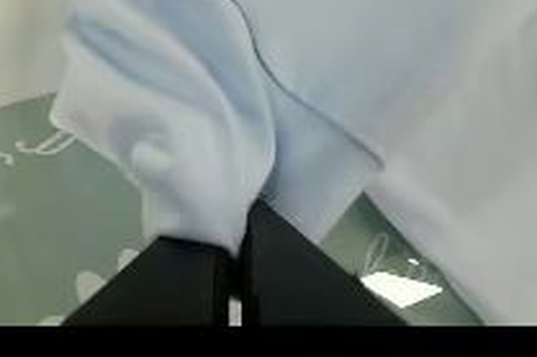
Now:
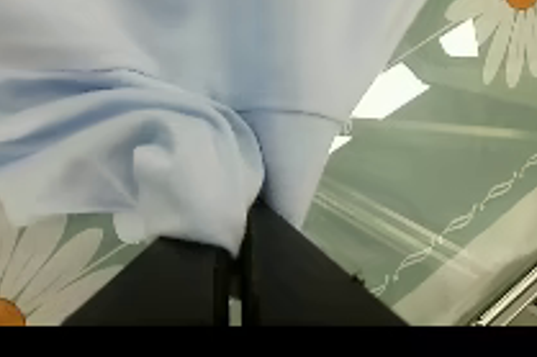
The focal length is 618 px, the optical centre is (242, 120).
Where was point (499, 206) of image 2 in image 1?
out of view
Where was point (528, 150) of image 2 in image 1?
out of view
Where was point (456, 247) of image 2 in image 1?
out of view
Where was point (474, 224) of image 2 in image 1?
out of view
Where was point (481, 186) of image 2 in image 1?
out of view
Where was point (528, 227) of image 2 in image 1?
out of view
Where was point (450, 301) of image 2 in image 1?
out of view
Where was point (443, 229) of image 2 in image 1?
out of view
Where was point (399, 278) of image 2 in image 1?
out of view
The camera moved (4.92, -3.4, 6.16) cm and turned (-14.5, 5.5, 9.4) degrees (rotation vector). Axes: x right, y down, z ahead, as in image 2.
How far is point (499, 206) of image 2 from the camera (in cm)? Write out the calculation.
In image 1: out of view, so can't triangulate
Estimated depth ~ 36.9 cm
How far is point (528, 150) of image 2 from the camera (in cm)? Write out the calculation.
In image 1: out of view, so can't triangulate
Estimated depth ~ 37.0 cm
